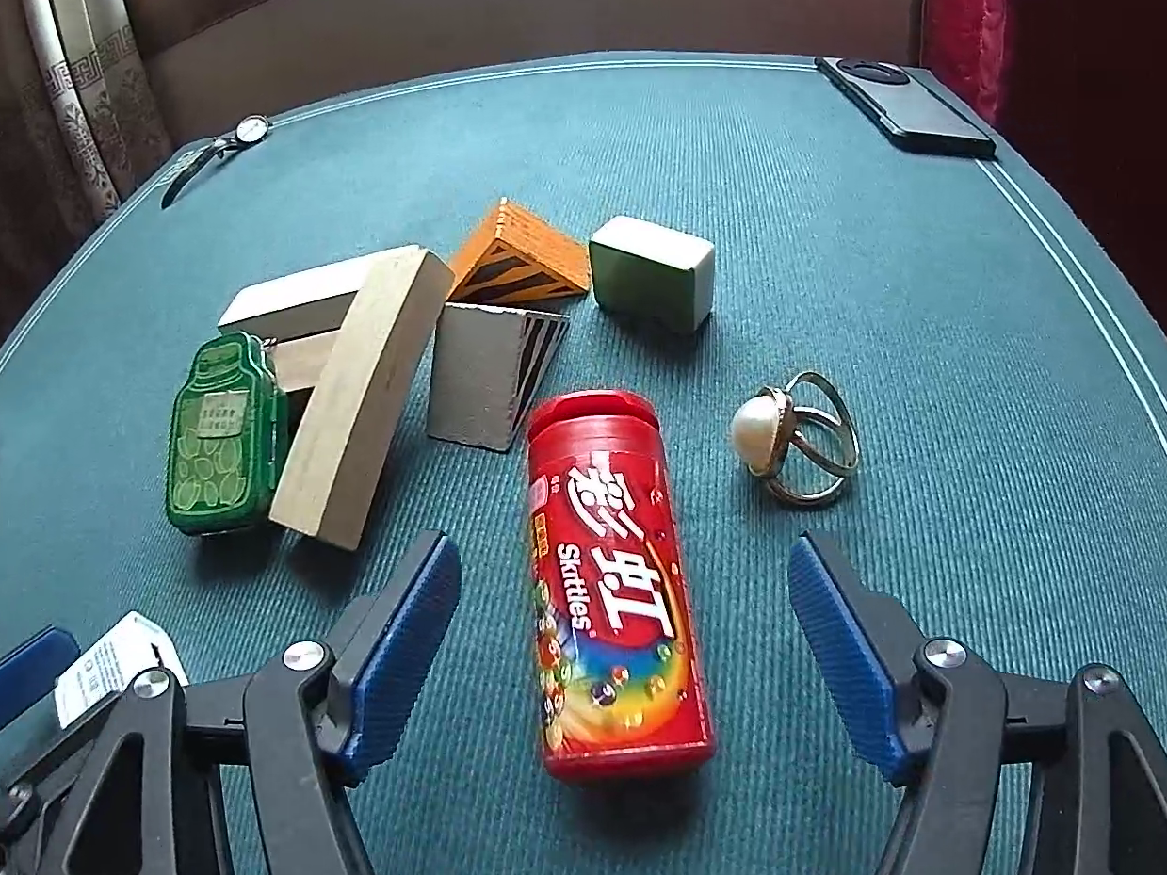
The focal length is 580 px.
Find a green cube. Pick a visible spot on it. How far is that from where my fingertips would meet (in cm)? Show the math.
Where the fingertips would meet: at (633, 544), depth ≈ 12.9 cm
Green cube: at (653, 272), depth ≈ 18.6 cm
Forward = object depth - fingertip depth = 18.6 - 12.9 = 5.7 cm
Right of the fingertips ≈ 0.7 cm
Down from the fingertips ≈ -7.3 cm
Distance = √(forward² + right² + down²) = √(5.7² + 0.7² + (-7.3)²) = 9.3 cm
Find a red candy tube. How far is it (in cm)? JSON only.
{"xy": [616, 646], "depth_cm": 10.3}
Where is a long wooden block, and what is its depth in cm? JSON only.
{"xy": [339, 451], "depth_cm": 14.0}
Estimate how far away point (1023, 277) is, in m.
0.215
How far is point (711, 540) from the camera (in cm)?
14.8
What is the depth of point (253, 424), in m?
0.150
